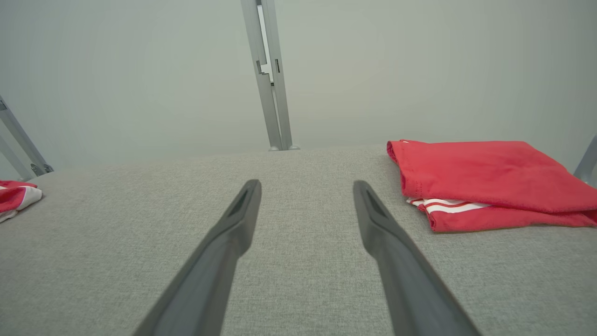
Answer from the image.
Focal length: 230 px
Query: How much more distant than the spot at (93, 201) is the spot at (152, 95) (cm)? Spell it out.
Result: thirty-six centimetres
Query: Tell me the distance between the spot at (93, 201) and the spot at (152, 95). Report lengths in cm. Spell it out.
Result: forty-seven centimetres
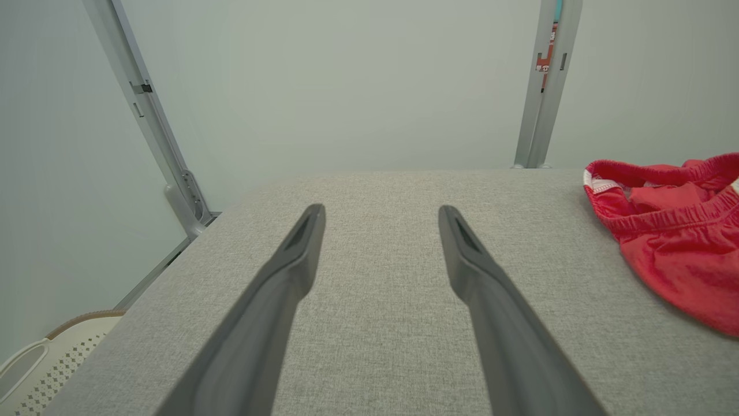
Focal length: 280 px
Query: Tell me the distance between the spot at (364, 112) and the spot at (232, 143). Report lengths in cm. Spell it out.
Result: thirty-nine centimetres
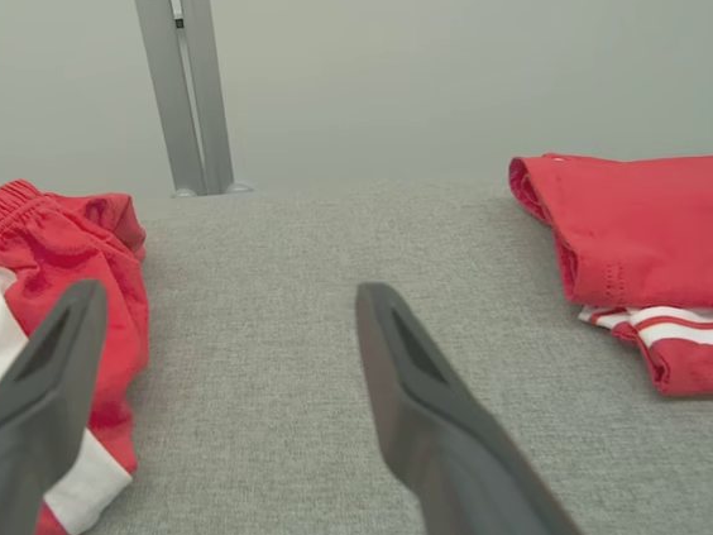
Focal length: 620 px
Query: Tell me the distance between the spot at (623, 49) and the spot at (534, 257). Report lengths in cm. Spell it out.
Result: forty-five centimetres
